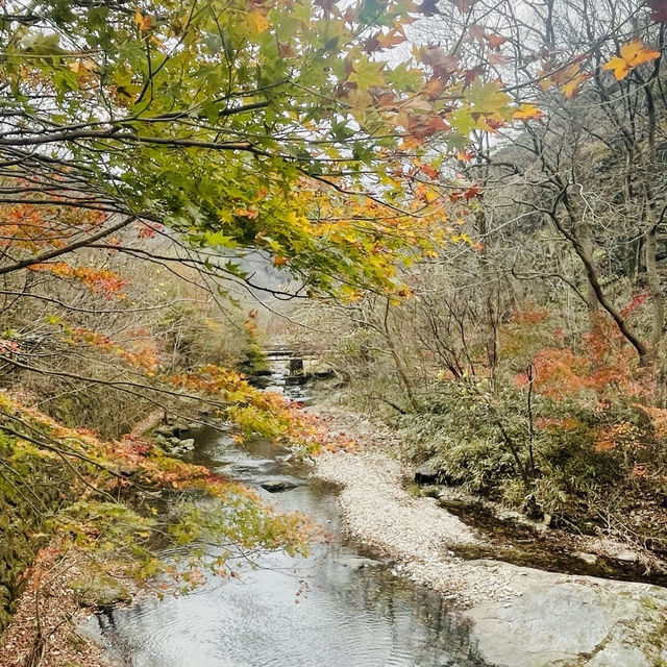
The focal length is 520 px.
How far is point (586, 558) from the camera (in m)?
7.133
